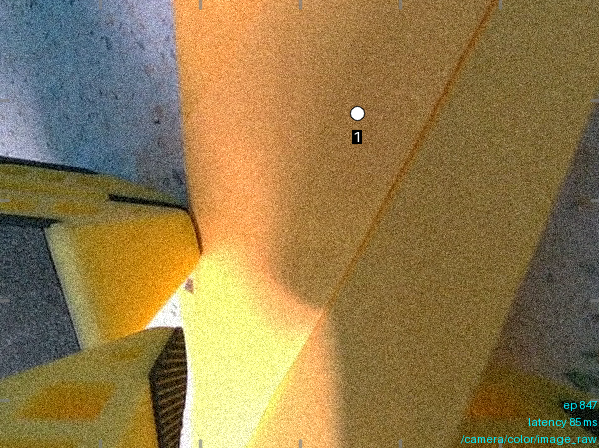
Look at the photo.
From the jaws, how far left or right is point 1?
right 15mm
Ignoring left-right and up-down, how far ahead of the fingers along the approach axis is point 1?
8mm
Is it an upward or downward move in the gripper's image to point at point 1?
up
